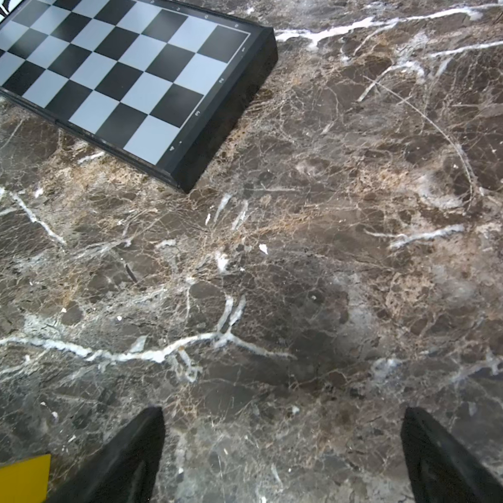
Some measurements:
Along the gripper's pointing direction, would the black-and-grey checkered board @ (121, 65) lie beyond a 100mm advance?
Yes.
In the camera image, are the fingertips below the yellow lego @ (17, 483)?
No.
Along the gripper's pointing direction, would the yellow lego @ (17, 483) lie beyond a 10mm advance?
Yes.
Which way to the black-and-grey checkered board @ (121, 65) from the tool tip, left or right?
Left.
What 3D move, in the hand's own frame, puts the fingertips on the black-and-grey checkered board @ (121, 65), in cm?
Left by 13.6cm; up by 11.7cm; forward by 21.6cm.
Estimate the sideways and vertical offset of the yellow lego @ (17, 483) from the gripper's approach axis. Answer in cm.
Left by 14.6cm; down by 8.5cm.
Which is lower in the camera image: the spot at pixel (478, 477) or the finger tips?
The spot at pixel (478, 477).
